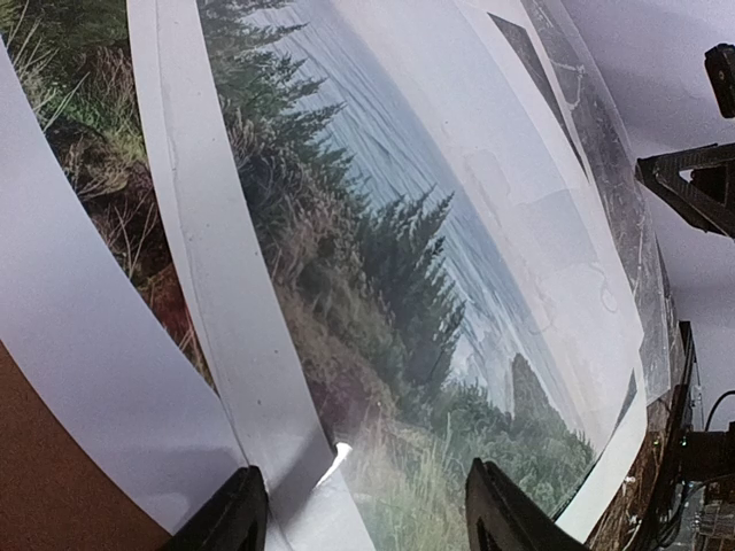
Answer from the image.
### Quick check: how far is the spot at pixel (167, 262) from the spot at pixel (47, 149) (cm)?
4.8 centimetres

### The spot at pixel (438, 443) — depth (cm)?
13.4 centimetres

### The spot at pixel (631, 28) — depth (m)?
0.328 metres

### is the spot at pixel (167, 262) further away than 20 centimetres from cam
Nope

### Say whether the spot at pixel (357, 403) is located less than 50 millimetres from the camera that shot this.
Nope

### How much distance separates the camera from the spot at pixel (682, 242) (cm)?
41.0 centimetres

